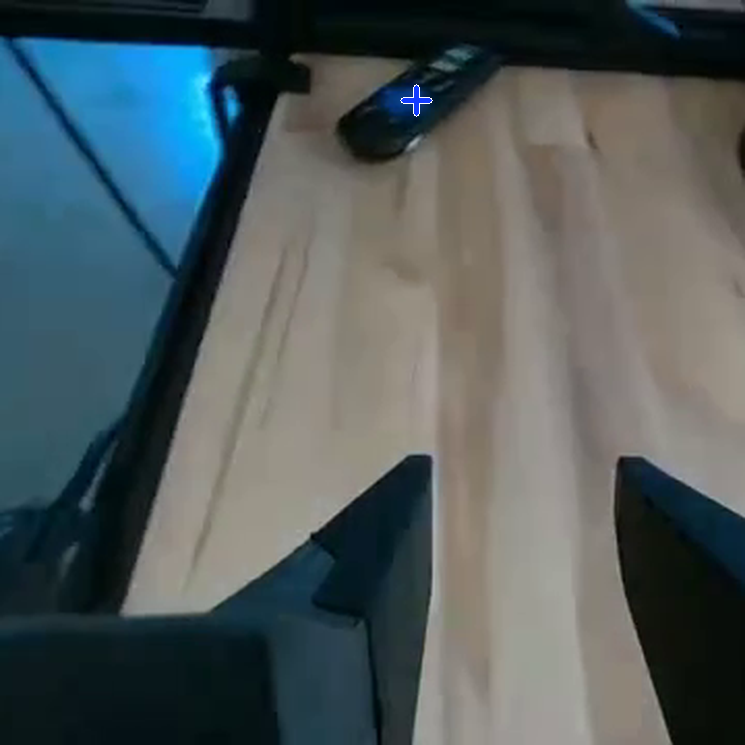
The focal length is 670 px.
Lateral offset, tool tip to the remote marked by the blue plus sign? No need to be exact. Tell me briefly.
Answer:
I'd say 4 cm to the left.
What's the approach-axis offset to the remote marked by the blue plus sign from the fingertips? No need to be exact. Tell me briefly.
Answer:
30 cm along the approach axis.
